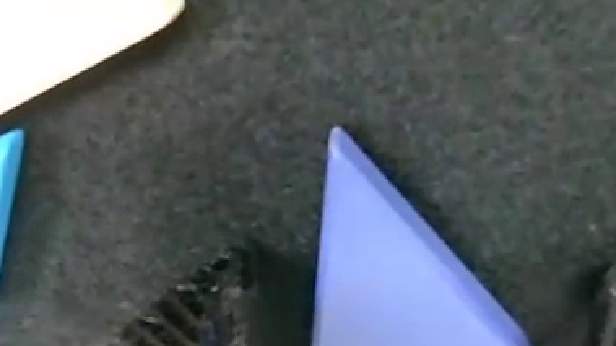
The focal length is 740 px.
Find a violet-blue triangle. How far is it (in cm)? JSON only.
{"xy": [389, 330], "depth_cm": 11.6}
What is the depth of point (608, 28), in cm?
10.2
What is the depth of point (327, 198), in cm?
10.8
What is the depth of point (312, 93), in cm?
10.7
